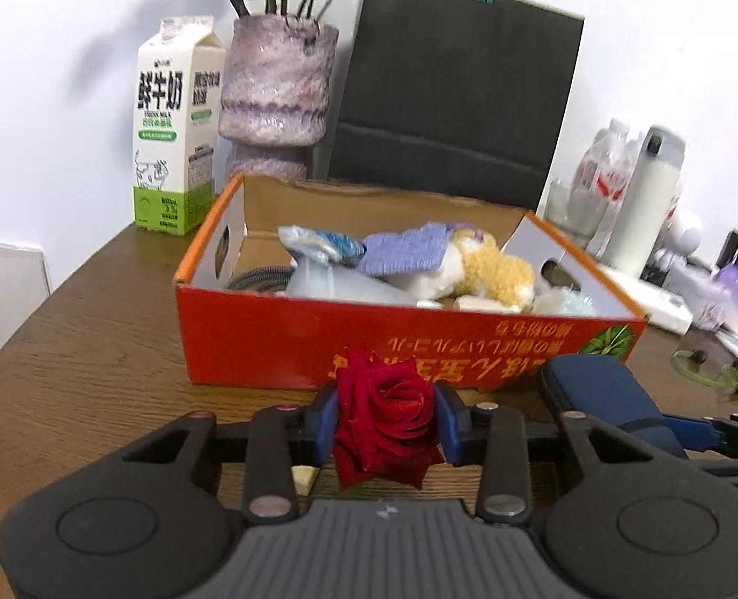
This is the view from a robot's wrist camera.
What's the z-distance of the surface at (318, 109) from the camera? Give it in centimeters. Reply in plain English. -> The camera sees the surface at (318, 109) at a depth of 41.6 cm.
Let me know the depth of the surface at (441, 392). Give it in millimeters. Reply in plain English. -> The surface at (441, 392) appears at a camera distance of 130 mm.
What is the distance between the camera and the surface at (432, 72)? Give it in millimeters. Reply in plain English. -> The estimated depth of the surface at (432, 72) from the camera is 387 mm.
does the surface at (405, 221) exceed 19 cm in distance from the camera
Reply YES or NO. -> YES
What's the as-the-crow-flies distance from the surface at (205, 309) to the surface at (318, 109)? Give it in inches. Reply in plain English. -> The surface at (318, 109) lies at a distance from the surface at (205, 309) of about 12.3 in.
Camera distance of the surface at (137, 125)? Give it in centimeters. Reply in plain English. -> The surface at (137, 125) lies at roughly 33.7 cm from the camera.
